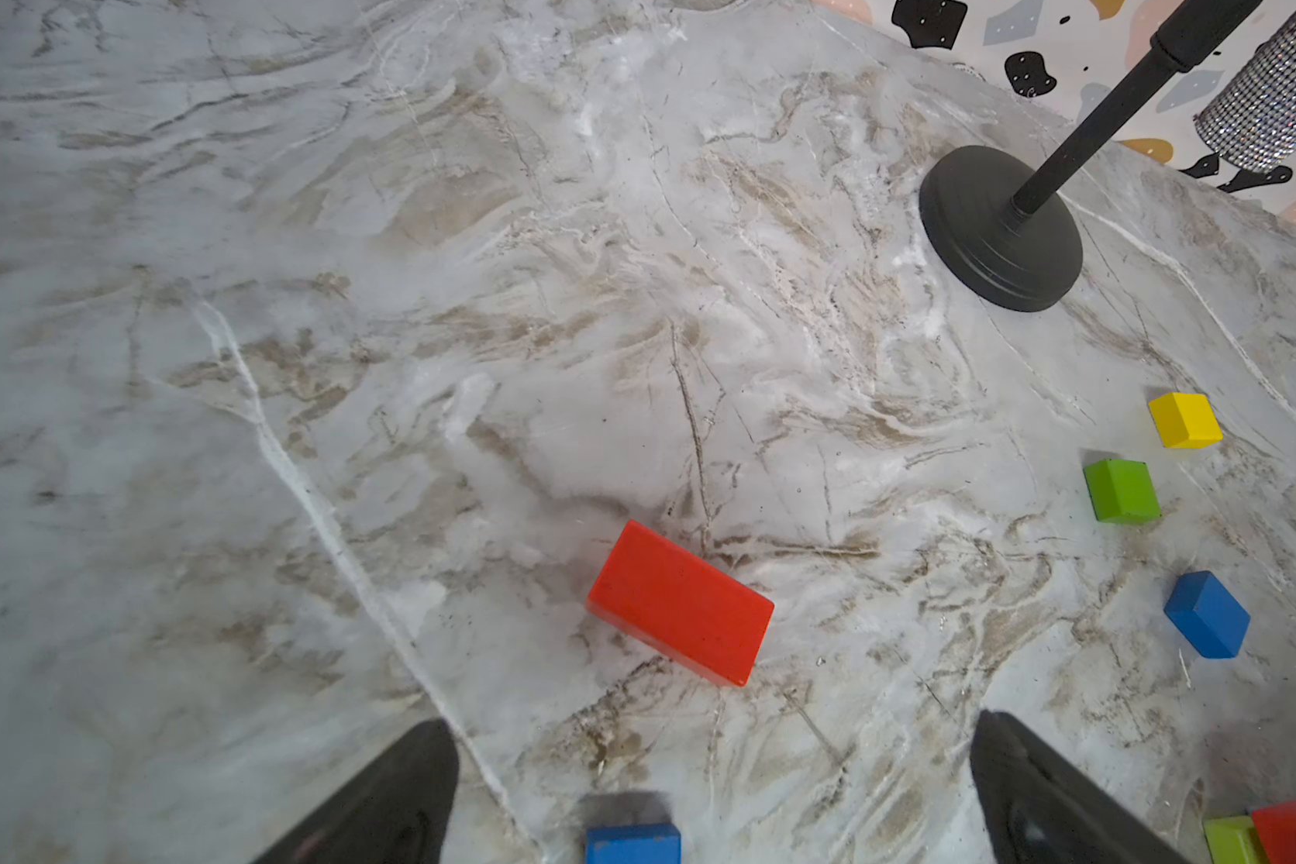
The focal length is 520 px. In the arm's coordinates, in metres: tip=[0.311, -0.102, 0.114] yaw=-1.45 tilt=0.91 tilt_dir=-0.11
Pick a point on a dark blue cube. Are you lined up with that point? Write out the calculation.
Dark blue cube: at (1205, 614)
Where the gripper would land if lowered straight down: (626, 729)
Gap right in the image ≈ 0.290 m
Gap up in the image ≈ 0.045 m
Image right, in the arm's axes = (cos(yaw), sin(yaw)) = (cos(-1.45), sin(-1.45)) = (0.121, -0.993)
Image up, in the arm's axes = (-sin(yaw), cos(yaw)) = (0.993, 0.121)
Move = gap right × image right + gap up × image up = 0.290 × (0.121, -0.993) + 0.045 × (0.993, 0.121) = (0.080, -0.283) m
New position = tip + move = (0.311, -0.102) + (0.080, -0.283) = (0.391, -0.385) m
Length of the move = √(0.080² + (-0.283)²) = 0.294 m
Lined up (within 0.02 m)? 0.294 ≥ 0.02, so no
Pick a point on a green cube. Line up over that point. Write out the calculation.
Green cube: at (1120, 490)
Where the gripper would land if lowered straight down: (626, 729)
Gap right in the image ≈ 0.253 m
Gap up in the image ≈ 0.104 m
Image right, in the arm's axes = (cos(yaw), sin(yaw)) = (cos(-1.45), sin(-1.45)) = (0.121, -0.993)
Image up, in the arm's axes = (-sin(yaw), cos(yaw)) = (0.993, 0.121)
Move = gap right × image right + gap up × image up = 0.253 × (0.121, -0.993) + 0.104 × (0.993, 0.121) = (0.134, -0.239) m
New position = tip + move = (0.311, -0.102) + (0.134, -0.239) = (0.445, -0.341) m
Length of the move = √(0.134² + (-0.239)²) = 0.274 m
Lined up before moving (within 0.02 m)? 0.274 ≥ 0.02, so no
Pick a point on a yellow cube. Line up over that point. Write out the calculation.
Yellow cube: at (1186, 420)
Where the gripper would land if lowered straight down: (626, 729)
Gap right in the image ≈ 0.324 m
Gap up in the image ≈ 0.152 m
Image right, in the arm's axes = (cos(yaw), sin(yaw)) = (cos(-1.45), sin(-1.45)) = (0.121, -0.993)
Image up, in the arm's axes = (-sin(yaw), cos(yaw)) = (0.993, 0.121)
Move = gap right × image right + gap up × image up = 0.324 × (0.121, -0.993) + 0.152 × (0.993, 0.121) = (0.190, -0.303) m
New position = tip + move = (0.311, -0.102) + (0.190, -0.303) = (0.501, -0.405) m
Length of the move = √(0.190² + (-0.303)²) = 0.358 m
Lined up before moving (within 0.02 m)? 0.358 ≥ 0.02, so no
